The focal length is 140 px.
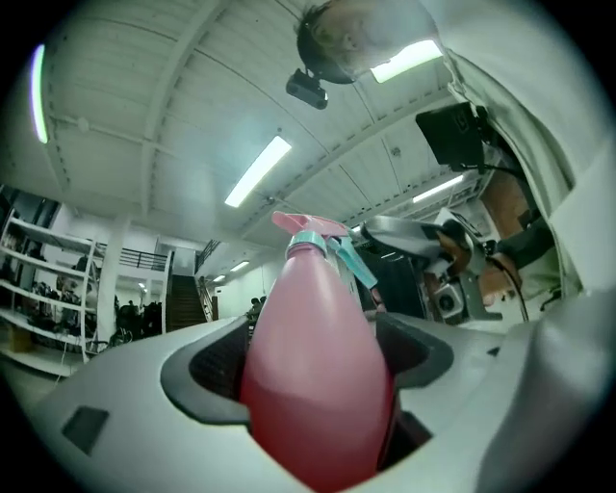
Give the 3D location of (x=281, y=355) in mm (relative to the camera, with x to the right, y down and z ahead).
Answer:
(-16, 60, 69)

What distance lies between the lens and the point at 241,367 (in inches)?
3.29

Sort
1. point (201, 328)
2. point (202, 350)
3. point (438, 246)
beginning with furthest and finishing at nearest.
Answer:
point (438, 246) → point (201, 328) → point (202, 350)

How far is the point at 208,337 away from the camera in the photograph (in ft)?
0.208

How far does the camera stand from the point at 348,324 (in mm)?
82

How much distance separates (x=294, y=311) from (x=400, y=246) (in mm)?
109

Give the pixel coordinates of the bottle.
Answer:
(313, 384)

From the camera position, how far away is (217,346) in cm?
6.3

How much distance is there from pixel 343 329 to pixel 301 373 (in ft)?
0.110

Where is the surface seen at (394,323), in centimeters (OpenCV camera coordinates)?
(5.6, 5.1, 8.4)

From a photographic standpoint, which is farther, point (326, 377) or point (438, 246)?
point (438, 246)

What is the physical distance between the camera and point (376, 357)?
7.4cm

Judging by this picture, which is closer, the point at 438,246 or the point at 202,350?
the point at 202,350

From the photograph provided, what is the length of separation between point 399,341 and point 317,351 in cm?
5.2

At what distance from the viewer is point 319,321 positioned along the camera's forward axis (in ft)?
0.263

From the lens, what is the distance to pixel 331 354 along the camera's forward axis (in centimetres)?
6.8

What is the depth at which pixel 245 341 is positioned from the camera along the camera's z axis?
9.6 centimetres

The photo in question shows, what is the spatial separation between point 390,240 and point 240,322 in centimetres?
14.4
